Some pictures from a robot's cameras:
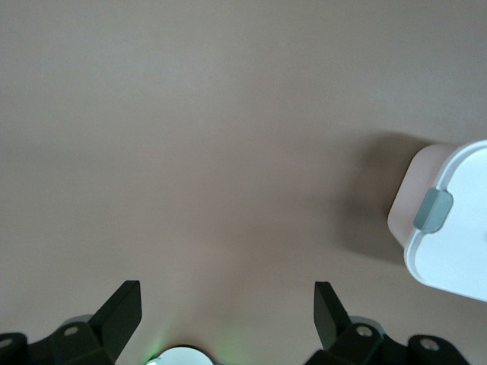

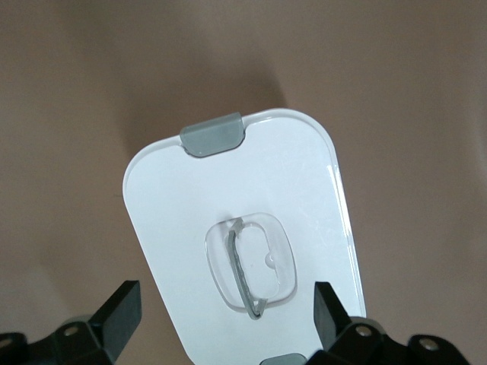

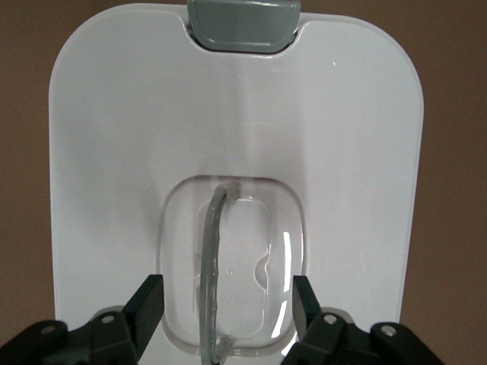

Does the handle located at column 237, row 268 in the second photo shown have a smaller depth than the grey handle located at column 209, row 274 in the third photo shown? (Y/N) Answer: N
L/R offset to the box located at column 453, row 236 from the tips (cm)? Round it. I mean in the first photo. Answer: 32 cm right
